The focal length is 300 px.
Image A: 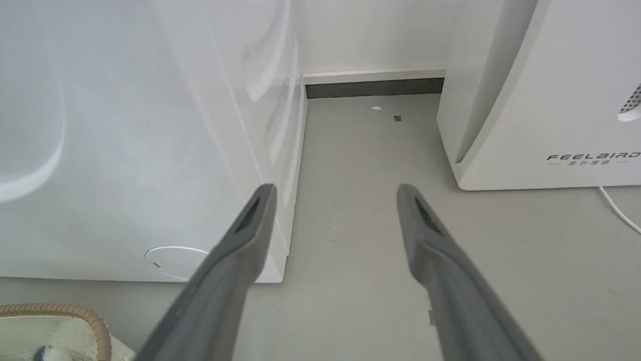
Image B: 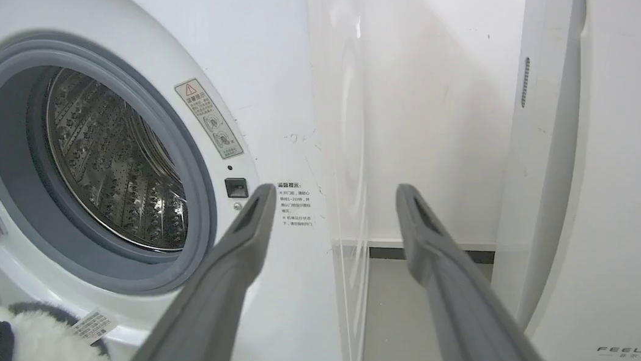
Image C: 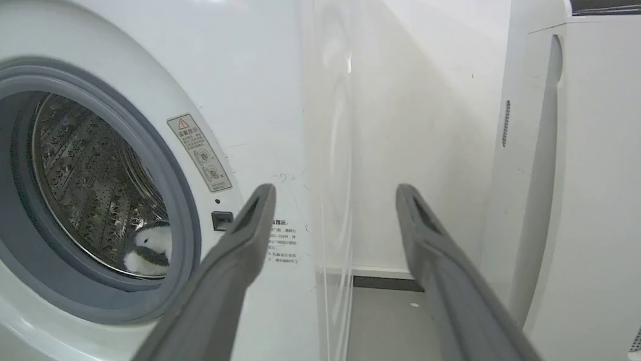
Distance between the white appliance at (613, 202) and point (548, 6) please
Approximately 0.263 m
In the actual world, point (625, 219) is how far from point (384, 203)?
Approximately 0.504 m
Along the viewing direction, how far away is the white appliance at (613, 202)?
Approximately 0.364 m
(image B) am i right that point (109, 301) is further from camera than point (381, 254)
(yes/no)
No
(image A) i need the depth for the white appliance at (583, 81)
Approximately 0.343 m
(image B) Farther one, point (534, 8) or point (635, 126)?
Point (534, 8)
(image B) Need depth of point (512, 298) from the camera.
Approximately 0.567 m
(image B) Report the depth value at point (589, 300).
Approximately 0.439 m
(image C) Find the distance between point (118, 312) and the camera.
Approximately 0.401 m
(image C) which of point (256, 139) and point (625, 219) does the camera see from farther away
Point (625, 219)
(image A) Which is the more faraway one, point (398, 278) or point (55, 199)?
Point (398, 278)
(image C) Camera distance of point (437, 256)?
Approximately 0.081 m
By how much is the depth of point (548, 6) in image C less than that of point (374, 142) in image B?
0.427 m
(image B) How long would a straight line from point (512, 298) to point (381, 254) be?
Approximately 0.399 m
